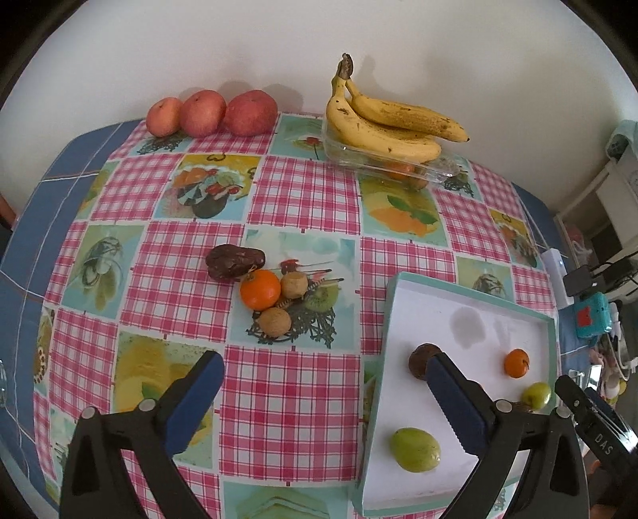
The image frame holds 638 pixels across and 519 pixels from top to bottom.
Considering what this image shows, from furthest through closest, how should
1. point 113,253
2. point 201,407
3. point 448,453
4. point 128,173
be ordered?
point 128,173, point 113,253, point 448,453, point 201,407

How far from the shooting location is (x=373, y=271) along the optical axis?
0.26 m

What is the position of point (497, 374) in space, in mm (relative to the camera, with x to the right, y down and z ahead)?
(215, 115, 231)

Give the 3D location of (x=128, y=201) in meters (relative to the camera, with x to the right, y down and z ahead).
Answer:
(-0.259, -0.105, 0.237)

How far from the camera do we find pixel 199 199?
0.25 m

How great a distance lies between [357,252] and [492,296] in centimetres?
17.0

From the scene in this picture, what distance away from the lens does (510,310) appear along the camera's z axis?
0.25 m

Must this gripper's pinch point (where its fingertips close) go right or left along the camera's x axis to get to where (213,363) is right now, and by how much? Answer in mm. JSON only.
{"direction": "left", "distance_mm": 46}

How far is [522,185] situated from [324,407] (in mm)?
642

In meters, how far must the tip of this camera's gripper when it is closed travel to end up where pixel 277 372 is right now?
0.10

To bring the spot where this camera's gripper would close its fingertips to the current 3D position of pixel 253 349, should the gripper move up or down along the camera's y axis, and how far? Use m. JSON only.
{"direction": "down", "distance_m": 0.027}

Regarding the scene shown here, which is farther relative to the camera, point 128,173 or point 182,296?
point 128,173

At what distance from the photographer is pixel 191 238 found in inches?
9.27

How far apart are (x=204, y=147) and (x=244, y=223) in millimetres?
170

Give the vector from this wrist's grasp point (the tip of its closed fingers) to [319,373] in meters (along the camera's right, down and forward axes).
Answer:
(-0.003, 0.048, 0.078)

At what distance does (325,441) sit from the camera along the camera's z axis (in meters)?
0.18

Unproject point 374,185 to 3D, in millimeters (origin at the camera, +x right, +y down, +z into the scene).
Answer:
(69, -130, 309)

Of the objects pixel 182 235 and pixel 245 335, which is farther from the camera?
pixel 182 235

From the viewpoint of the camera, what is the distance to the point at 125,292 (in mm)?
200

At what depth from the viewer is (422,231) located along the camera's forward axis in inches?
11.18

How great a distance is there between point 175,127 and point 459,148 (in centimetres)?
52.3

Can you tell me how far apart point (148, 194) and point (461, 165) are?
52.2 centimetres

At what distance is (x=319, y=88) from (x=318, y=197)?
0.23 meters

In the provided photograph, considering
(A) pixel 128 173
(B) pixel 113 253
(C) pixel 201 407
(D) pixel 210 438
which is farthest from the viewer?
(A) pixel 128 173

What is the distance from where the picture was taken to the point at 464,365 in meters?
0.23

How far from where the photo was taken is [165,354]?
0.19 m

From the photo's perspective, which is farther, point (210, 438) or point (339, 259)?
point (339, 259)
